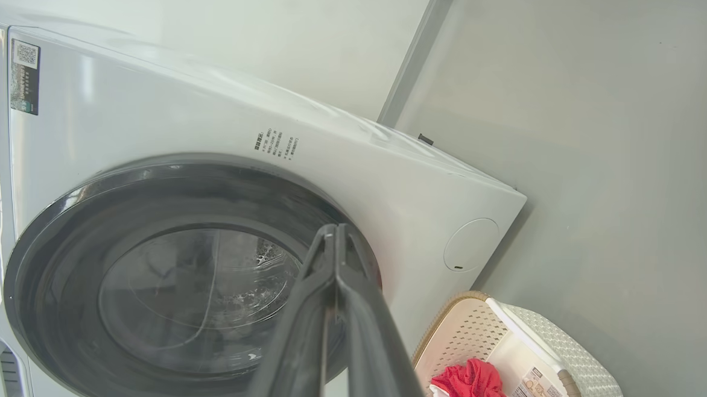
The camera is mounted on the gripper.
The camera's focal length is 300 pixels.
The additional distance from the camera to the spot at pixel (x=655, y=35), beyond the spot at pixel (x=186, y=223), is 6.6 centimetres.
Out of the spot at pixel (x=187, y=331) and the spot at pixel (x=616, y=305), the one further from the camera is the spot at pixel (x=187, y=331).
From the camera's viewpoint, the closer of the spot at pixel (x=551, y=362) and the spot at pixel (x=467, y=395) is the spot at pixel (x=551, y=362).
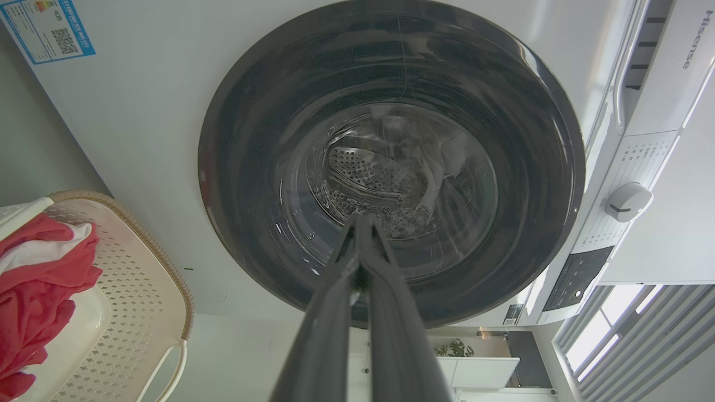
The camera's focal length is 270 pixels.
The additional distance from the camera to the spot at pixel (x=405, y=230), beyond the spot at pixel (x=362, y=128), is 9.5 centimetres.
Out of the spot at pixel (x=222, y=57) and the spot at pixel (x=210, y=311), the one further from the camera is the spot at pixel (x=210, y=311).
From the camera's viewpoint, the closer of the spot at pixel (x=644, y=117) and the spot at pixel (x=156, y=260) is the spot at pixel (x=644, y=117).
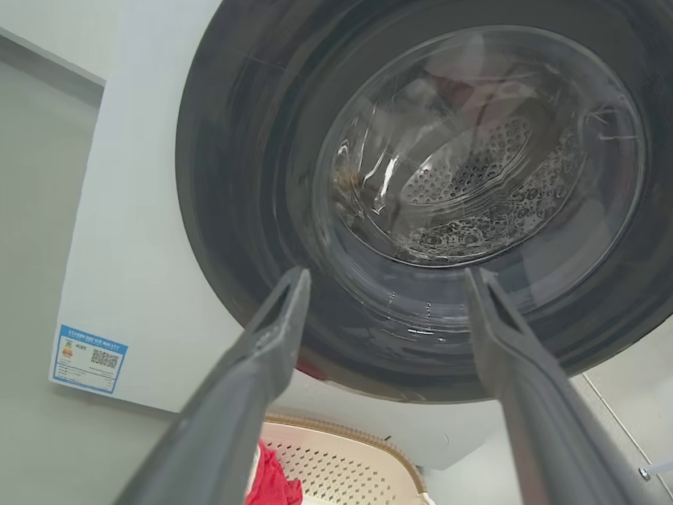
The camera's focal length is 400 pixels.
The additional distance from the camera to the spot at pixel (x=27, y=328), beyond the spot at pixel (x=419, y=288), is 11.7 centimetres.
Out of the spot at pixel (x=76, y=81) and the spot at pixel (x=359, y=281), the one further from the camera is the spot at pixel (x=76, y=81).
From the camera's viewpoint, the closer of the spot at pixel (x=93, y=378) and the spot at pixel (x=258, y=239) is the spot at pixel (x=258, y=239).
